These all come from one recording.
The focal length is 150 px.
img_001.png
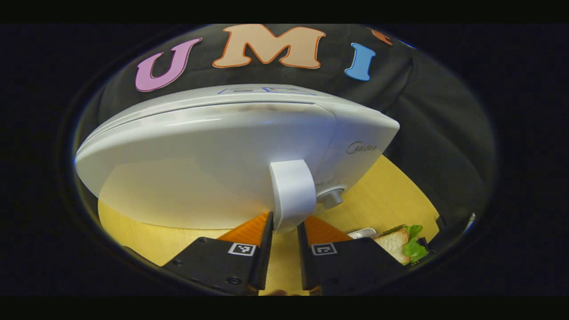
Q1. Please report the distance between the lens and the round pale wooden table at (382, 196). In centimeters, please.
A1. 32.5 cm

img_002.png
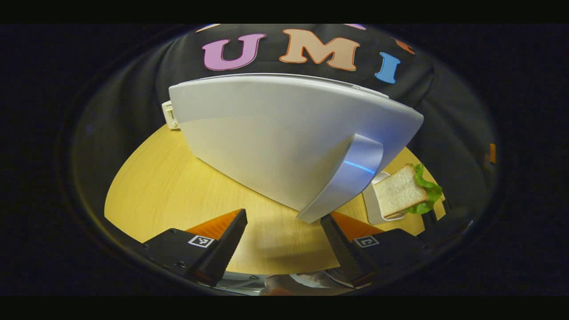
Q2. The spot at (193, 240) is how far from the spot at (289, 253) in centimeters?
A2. 17.3 cm

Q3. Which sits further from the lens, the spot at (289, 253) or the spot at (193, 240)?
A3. the spot at (289, 253)

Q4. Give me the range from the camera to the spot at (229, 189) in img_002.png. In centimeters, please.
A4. 25.9 cm

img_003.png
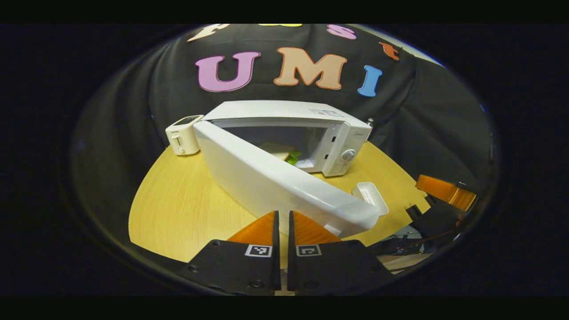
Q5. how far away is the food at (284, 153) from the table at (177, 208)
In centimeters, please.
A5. 36.5 cm

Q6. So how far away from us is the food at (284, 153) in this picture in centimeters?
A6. 40.5 cm

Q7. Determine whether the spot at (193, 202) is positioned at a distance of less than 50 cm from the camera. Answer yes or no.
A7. yes

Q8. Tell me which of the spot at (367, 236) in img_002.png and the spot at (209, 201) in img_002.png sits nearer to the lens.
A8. the spot at (367, 236) in img_002.png

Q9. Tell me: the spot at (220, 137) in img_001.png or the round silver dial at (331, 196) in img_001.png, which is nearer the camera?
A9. the spot at (220, 137) in img_001.png

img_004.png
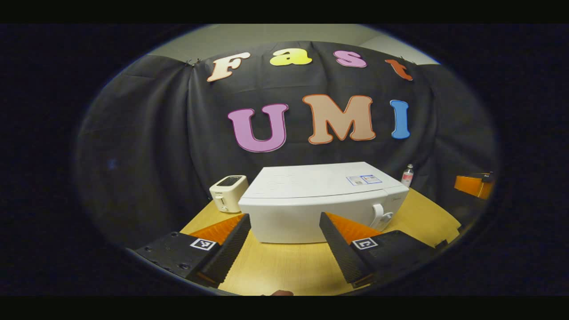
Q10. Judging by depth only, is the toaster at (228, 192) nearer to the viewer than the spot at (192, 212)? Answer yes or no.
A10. yes

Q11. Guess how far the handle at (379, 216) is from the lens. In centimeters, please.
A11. 25.7 cm

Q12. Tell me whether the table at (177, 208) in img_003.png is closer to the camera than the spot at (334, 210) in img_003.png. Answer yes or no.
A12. no

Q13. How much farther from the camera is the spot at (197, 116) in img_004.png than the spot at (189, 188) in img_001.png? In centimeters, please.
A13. 58.2 cm

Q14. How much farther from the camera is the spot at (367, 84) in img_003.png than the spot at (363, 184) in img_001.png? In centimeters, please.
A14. 22.4 cm

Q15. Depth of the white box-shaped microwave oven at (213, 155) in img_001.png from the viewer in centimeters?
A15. 7.9 cm

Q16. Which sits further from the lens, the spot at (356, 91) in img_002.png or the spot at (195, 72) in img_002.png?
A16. the spot at (195, 72) in img_002.png

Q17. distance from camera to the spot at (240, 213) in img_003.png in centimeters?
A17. 32.4 cm

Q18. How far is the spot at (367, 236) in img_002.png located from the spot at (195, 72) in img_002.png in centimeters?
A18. 82.0 cm

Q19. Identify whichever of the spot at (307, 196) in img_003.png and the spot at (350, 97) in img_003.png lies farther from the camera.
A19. the spot at (350, 97) in img_003.png

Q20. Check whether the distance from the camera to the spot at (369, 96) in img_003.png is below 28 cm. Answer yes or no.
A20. no

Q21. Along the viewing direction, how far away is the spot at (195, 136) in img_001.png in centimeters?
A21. 6.7 cm

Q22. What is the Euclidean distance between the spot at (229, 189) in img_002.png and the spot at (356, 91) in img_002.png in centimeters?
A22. 26.8 cm

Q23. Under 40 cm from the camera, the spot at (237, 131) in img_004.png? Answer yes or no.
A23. no

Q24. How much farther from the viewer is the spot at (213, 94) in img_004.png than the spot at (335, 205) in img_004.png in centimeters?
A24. 37.7 cm

